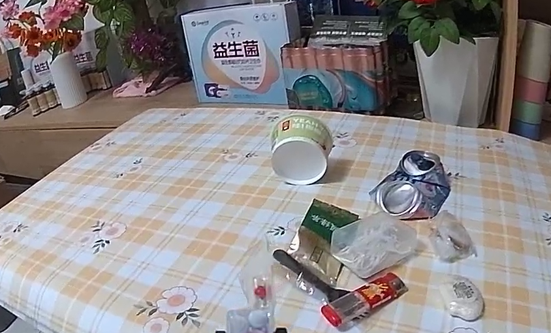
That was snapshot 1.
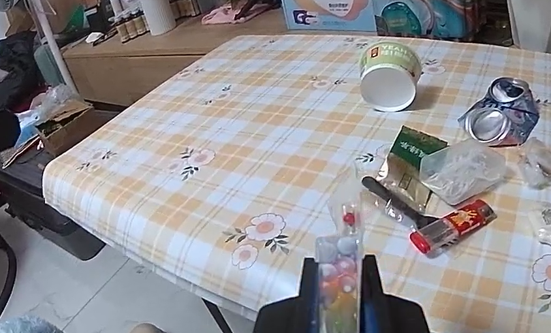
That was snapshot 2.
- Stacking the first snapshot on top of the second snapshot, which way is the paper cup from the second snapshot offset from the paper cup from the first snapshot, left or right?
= right
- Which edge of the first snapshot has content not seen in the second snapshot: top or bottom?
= top
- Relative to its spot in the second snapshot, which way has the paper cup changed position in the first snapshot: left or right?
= left
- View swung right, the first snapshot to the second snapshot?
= no
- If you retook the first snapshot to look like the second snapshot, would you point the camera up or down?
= down
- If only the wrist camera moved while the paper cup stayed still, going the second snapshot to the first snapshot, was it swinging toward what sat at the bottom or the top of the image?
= the top
